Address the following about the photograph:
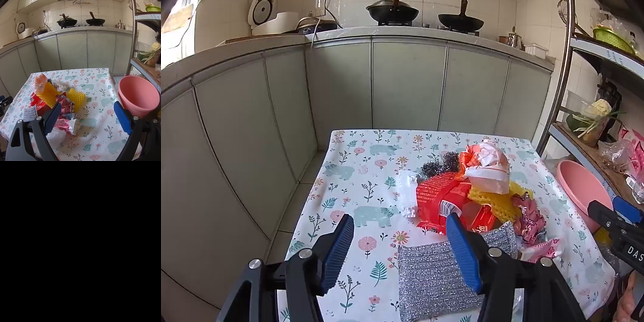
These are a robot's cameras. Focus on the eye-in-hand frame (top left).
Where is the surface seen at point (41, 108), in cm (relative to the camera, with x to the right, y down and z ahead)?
(-12.2, 8.6, 20.6)

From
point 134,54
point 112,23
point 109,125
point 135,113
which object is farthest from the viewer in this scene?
point 112,23

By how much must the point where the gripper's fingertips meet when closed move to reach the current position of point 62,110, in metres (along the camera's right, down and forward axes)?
(-0.061, 0.041, 0.060)

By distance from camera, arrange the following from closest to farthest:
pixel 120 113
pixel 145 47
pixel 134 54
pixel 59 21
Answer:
pixel 120 113 → pixel 145 47 → pixel 134 54 → pixel 59 21

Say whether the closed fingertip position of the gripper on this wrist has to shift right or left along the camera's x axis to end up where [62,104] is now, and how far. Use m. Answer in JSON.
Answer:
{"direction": "left", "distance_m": 0.064}

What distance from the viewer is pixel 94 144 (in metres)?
0.14

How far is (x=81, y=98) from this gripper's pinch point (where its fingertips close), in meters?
0.13

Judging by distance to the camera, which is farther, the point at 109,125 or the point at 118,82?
the point at 118,82

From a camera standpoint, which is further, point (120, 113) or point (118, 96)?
point (118, 96)

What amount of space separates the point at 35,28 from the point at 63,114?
6.186 ft

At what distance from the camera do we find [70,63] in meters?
1.11

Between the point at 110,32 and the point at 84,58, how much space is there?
0.52 metres

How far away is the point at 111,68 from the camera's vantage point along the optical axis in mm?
1110

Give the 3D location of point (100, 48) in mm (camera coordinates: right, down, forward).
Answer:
(267, -436, 952)

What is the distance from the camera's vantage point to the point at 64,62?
43.11 inches

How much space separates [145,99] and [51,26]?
1.86 m

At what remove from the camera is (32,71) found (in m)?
0.94

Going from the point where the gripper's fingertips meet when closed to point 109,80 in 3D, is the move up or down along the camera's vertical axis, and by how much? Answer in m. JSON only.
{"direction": "up", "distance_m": 0.039}

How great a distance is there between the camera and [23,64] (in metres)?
0.74

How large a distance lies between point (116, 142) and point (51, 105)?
20.9 centimetres

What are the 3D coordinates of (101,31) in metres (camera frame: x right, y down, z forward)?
(0.252, -0.639, 0.807)

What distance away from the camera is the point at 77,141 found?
0.15 m

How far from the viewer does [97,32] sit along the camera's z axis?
823 mm

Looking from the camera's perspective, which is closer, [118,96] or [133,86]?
[118,96]

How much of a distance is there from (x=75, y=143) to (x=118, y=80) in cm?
114.9

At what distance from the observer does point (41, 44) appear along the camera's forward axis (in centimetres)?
92.8

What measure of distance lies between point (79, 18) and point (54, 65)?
1053 mm
